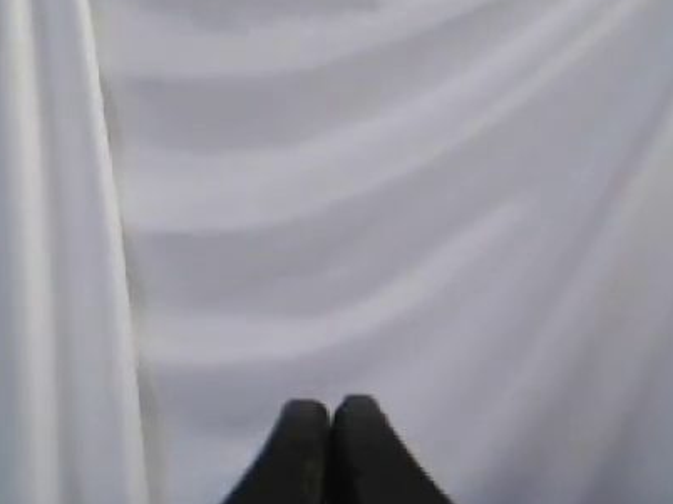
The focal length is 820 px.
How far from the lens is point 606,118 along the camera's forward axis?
87.6 cm

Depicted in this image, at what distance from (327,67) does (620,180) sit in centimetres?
32.8

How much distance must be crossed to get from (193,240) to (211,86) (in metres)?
0.163

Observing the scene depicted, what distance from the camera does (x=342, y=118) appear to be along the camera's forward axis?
34.45 inches

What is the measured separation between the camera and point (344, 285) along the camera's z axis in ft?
2.930

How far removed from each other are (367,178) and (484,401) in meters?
0.274

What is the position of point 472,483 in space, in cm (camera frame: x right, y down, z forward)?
(15.0, 25.4, 90.4)

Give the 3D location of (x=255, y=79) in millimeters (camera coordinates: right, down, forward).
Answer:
(-85, -180, 863)

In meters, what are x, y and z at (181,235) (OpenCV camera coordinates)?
(-0.165, -0.018, 0.877)

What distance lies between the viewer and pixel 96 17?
85.2cm

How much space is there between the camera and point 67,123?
0.843 metres

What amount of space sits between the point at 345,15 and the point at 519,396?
443 mm

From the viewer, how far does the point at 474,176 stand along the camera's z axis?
2.877 feet

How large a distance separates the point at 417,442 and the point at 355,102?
37.5 cm

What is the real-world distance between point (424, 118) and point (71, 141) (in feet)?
1.200

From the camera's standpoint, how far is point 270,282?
2.923 feet

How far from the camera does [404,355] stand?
898 millimetres

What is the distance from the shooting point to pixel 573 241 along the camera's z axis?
88.3cm
